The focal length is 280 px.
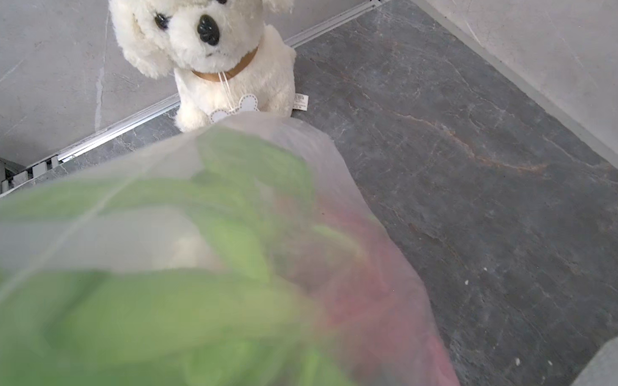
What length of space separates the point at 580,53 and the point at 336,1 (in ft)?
1.18

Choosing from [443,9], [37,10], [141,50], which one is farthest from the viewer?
[443,9]

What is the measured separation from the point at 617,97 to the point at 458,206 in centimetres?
20.9

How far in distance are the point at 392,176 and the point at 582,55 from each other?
0.820ft

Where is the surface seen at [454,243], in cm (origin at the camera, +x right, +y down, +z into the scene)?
(15.4, 5.1, 30.5)

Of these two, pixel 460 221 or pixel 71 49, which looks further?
pixel 71 49

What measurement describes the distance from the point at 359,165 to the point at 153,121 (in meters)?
0.30

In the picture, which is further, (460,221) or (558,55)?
(558,55)

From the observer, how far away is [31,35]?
1.150ft

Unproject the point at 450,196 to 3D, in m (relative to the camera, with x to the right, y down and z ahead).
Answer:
(0.161, 0.005, 0.330)

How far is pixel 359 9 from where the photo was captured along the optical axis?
0.52 meters

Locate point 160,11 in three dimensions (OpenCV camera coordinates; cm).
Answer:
(-11.3, -12.8, 22.0)

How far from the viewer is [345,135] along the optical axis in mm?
377

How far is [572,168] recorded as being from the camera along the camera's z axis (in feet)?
1.10

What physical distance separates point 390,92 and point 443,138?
0.310 ft

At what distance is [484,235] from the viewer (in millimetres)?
307

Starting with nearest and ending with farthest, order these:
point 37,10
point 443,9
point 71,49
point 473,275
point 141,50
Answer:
point 141,50 → point 473,275 → point 37,10 → point 71,49 → point 443,9

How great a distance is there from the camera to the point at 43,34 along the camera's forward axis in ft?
1.17

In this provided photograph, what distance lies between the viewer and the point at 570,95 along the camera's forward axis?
373 millimetres

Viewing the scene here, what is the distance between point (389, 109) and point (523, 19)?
0.20 m

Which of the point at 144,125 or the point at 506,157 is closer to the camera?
the point at 506,157

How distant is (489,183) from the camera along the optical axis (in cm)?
33.4

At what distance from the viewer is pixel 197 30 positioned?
0.730ft
